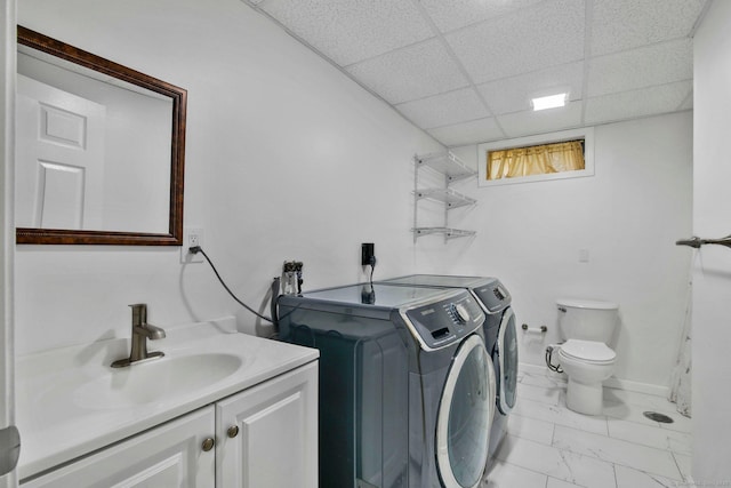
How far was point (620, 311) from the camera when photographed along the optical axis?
2.93m

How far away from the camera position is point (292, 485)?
3.59 ft

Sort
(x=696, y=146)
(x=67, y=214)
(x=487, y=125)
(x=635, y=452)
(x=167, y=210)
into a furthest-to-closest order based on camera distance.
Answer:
(x=487, y=125) → (x=635, y=452) → (x=696, y=146) → (x=167, y=210) → (x=67, y=214)

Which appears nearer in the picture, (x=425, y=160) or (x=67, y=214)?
(x=67, y=214)

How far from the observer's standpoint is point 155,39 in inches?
48.5

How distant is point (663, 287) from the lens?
2785 millimetres

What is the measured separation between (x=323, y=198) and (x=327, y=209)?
0.07 meters

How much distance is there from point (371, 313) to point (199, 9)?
1.44 metres

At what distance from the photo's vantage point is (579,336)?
2836 mm

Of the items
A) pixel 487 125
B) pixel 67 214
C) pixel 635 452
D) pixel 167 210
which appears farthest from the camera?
pixel 487 125

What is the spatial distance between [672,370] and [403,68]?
3228 mm

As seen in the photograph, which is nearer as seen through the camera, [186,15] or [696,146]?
[186,15]

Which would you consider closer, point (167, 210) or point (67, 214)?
point (67, 214)

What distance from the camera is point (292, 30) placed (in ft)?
5.89

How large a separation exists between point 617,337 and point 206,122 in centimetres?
356

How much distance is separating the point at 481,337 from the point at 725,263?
3.17ft

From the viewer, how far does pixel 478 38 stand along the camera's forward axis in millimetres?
1837

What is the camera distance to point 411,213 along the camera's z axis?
307 centimetres

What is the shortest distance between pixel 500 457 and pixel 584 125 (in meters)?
2.89

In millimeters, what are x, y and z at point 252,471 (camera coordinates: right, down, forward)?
(-325, 657, 958)

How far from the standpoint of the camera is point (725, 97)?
1.29 meters

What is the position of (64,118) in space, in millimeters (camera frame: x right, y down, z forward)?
(-916, -382, 1009)

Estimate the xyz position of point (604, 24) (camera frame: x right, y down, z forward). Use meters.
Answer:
(1.23, -1.13, 1.71)
